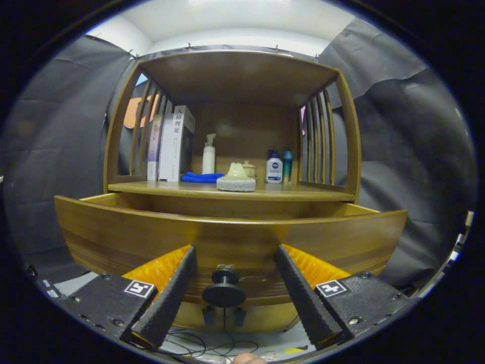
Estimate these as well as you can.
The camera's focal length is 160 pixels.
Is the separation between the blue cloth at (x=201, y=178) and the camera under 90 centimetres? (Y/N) Y
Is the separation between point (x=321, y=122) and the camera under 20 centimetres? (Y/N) N
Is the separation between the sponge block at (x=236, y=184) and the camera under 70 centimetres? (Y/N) Y
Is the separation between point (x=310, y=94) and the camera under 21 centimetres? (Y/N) N
